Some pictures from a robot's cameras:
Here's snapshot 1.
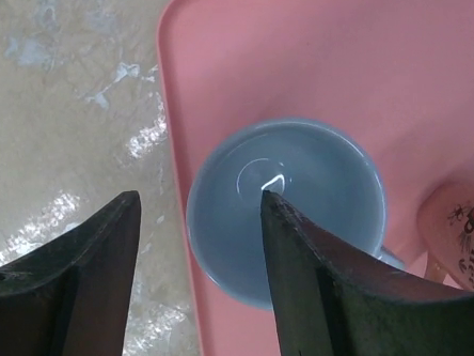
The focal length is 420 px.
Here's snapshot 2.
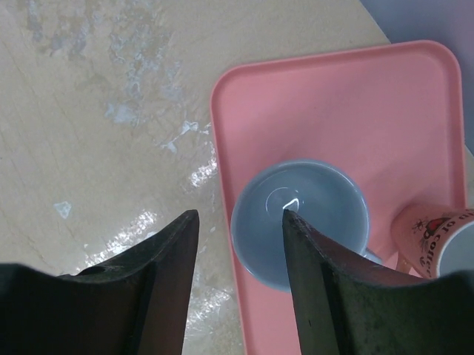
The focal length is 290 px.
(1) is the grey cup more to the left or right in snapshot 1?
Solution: right
